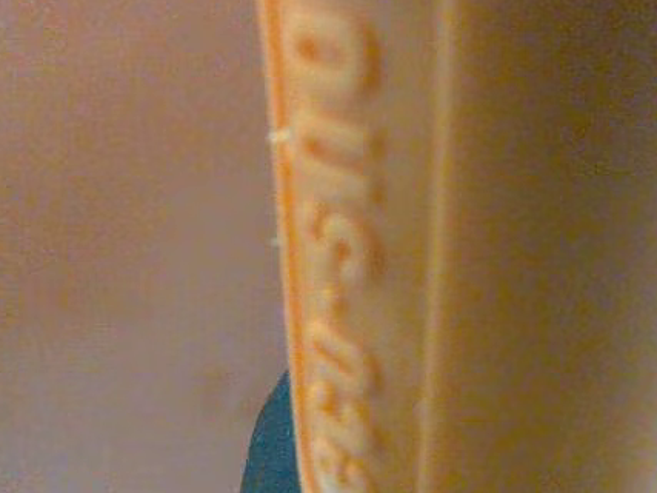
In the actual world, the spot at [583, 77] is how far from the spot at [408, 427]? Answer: 3.4cm
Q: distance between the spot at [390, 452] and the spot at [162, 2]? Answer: 56.3cm
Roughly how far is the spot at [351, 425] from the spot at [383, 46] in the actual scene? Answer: 3.6cm
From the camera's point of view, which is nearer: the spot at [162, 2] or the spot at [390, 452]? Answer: the spot at [390, 452]
